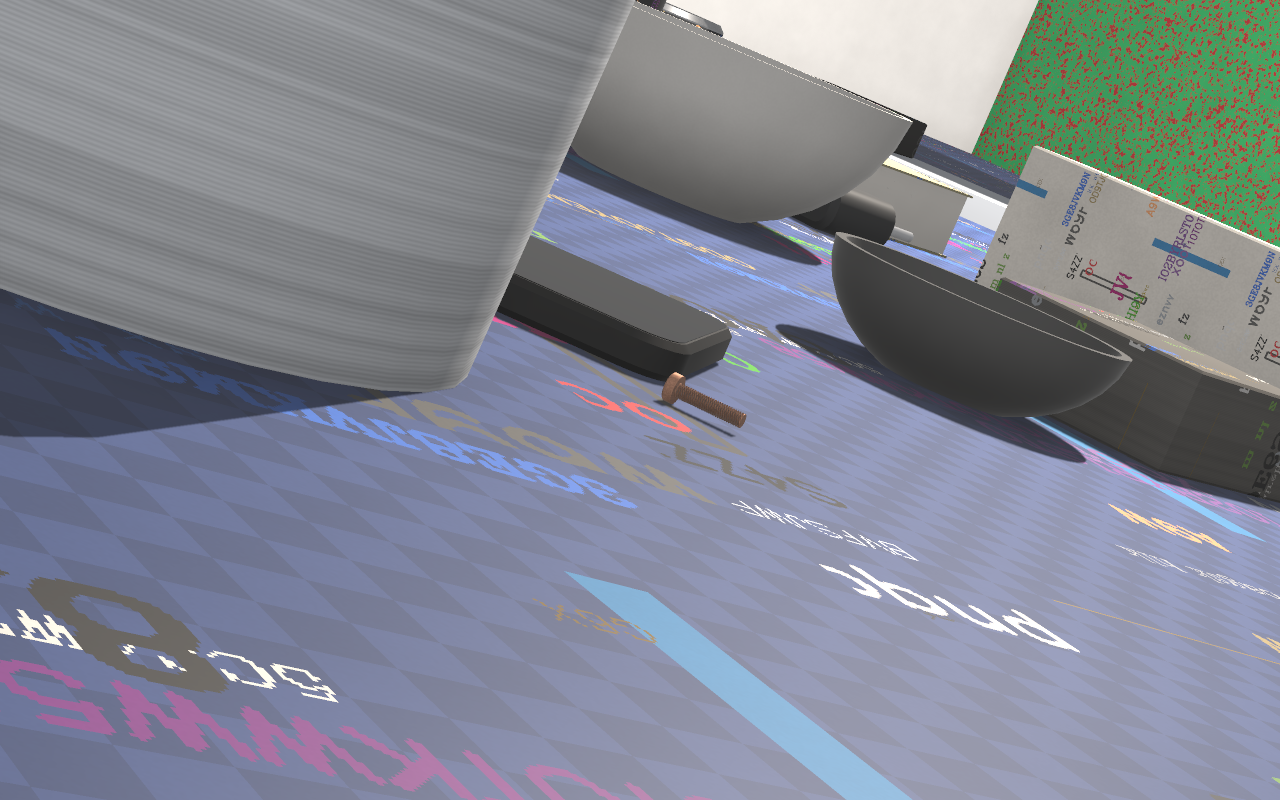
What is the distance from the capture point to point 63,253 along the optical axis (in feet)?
1.227

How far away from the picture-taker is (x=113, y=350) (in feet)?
1.197

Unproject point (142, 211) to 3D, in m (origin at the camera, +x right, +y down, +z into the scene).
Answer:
(-0.067, -0.025, 0.376)

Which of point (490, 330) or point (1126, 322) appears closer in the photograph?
point (490, 330)

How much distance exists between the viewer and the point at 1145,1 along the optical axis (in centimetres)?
383.8

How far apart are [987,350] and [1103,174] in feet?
0.734

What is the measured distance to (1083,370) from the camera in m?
0.711

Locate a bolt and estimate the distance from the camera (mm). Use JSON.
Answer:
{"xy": [699, 401], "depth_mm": 516}

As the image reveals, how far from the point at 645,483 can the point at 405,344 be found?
4.4 centimetres

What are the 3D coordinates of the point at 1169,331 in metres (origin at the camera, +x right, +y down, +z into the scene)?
(0.171, -0.022, 0.899)

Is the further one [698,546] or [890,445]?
[890,445]

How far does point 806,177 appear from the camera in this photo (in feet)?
3.169

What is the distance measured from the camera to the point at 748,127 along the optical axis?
94.3 centimetres

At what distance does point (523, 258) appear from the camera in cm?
57.0

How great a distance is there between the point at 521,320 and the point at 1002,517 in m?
0.104

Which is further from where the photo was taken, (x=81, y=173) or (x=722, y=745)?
(x=81, y=173)

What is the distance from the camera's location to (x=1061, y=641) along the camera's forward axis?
1.462 ft

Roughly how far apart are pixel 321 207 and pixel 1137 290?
0.554 metres
